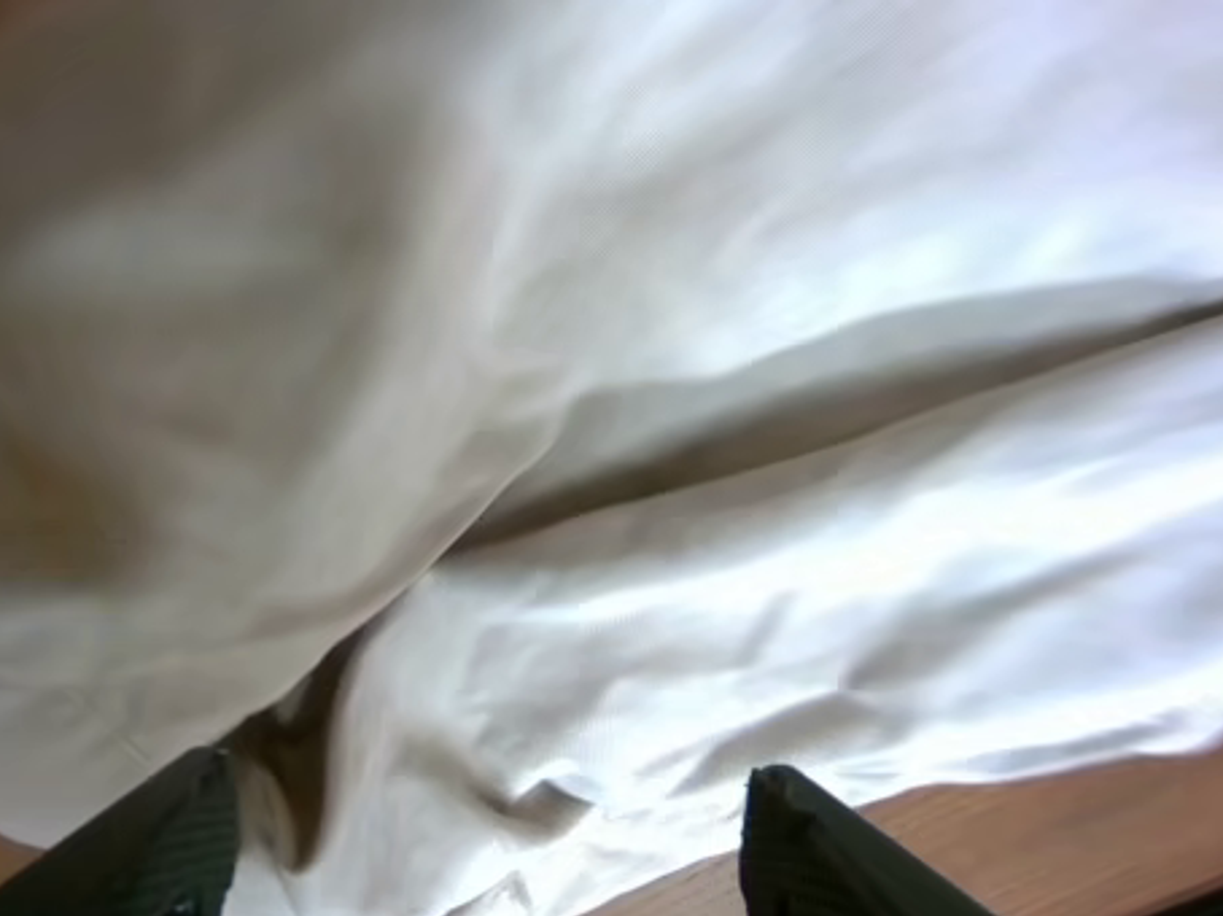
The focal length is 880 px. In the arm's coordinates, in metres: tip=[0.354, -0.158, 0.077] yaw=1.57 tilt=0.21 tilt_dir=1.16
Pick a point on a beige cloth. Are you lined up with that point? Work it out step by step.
Beige cloth: at (273, 295)
Spot straight below the gripper: (415, 477)
Offset right in the picture ≈ -0.021 m
Offset up in the picture ≈ 0.033 m
Picture right, in the arm's axes = (cos(yaw), sin(yaw)) = (cos(1.57), sin(1.57)) = (0.001, 1.000)
Picture up, in the arm's axes = (-sin(yaw), cos(yaw)) = (-1.000, 0.001)
Move = offset right · picture right + offset up · picture up = -0.021 · (0.001, 1.000) + 0.033 · (-1.000, 0.001) = (-0.033, -0.021) m
New position = tip + move = (0.354, -0.158) + (-0.033, -0.021) = (0.321, -0.179) m
Distance to move = √((-0.033)² + (-0.021)²) = 0.039 m
Lined up (within 0.02 m)? 0.039 ≥ 0.02, so no
